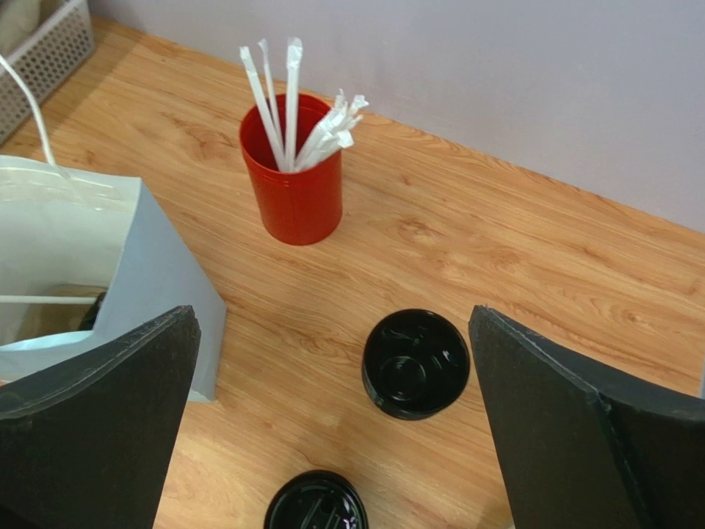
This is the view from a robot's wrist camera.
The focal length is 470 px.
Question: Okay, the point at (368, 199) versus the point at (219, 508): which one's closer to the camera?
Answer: The point at (219, 508)

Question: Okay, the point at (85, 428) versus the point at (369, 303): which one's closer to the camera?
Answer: The point at (85, 428)

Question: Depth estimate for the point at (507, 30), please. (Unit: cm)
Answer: ~49.5 cm

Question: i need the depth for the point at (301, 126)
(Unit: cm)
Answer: ~52.5 cm

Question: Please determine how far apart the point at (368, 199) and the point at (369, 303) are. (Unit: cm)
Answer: ~14.5 cm

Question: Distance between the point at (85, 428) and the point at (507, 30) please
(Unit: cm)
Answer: ~53.7 cm

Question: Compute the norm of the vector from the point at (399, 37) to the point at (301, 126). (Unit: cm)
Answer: ~16.4 cm

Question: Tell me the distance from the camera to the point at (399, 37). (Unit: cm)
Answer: ~55.9 cm

